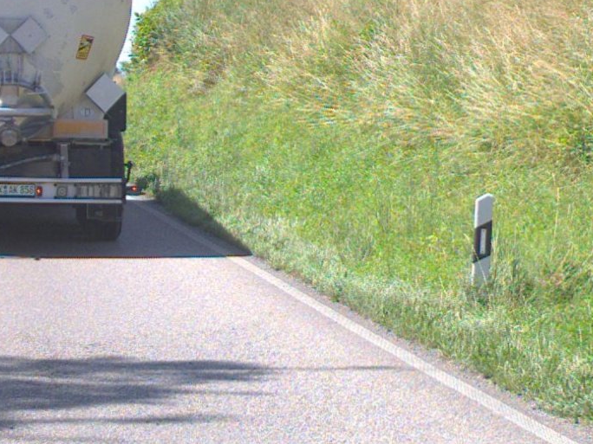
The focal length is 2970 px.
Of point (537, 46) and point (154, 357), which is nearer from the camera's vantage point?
point (154, 357)

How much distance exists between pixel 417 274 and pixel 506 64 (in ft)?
34.6

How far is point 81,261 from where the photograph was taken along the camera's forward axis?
2755 cm

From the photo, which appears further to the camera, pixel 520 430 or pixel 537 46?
pixel 537 46

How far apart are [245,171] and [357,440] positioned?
26.1 meters

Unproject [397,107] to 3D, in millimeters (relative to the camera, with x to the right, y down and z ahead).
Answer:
(1302, -1463, 38141)

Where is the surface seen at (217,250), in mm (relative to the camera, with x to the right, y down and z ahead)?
(-774, 281, 29042)

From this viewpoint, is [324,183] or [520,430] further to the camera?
[324,183]

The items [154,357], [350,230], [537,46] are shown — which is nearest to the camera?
[154,357]

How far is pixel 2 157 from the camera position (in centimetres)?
2934

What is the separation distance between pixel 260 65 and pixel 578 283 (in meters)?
30.4

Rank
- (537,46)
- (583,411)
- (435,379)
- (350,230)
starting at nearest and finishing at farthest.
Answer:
(583,411), (435,379), (350,230), (537,46)

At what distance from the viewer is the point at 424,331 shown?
19.9 m

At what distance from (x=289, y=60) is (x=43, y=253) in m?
20.5

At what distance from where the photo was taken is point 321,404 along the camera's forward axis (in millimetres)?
15554

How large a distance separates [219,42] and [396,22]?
46.9 ft

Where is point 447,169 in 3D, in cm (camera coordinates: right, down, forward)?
(166, -58, 3264)

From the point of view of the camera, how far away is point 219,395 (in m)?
15.9

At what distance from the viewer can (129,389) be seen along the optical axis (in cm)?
1625

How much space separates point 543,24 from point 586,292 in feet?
36.4

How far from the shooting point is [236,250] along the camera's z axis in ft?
95.3

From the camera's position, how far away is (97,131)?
29846 mm

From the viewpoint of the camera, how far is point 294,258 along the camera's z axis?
2777 cm
